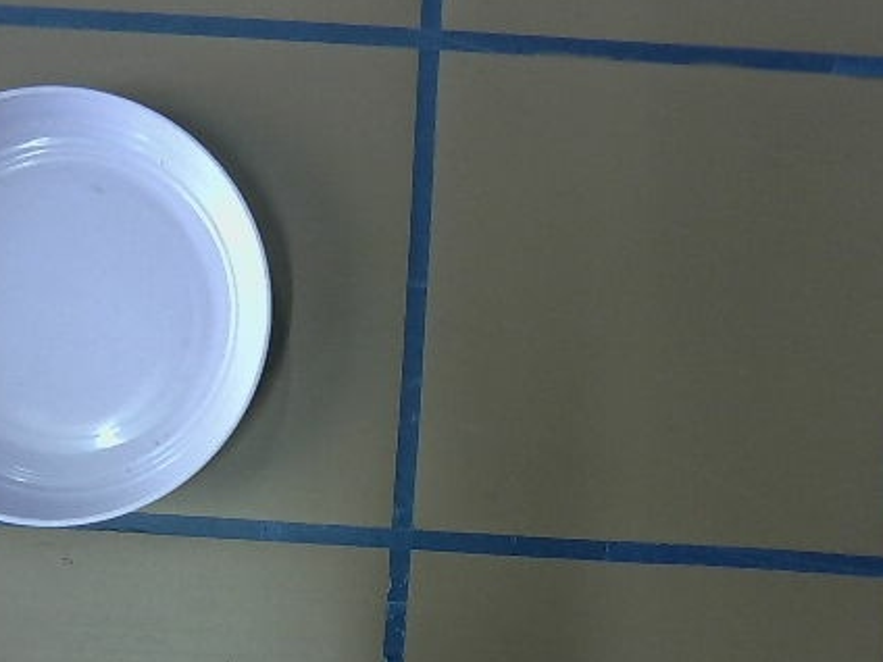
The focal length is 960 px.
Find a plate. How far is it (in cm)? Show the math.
Position in the image: (51, 304)
Endpoints: (51, 88), (51, 525)
Span in pixels = 525 - 88 = 437 px
Actual span: about 19.7 cm
Depth = focal length * actual span / span in pixels = 960 * 19.7 / 437 = 43.3 cm
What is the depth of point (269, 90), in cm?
45.7
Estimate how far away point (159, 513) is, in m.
0.46
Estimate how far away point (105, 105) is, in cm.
43.5
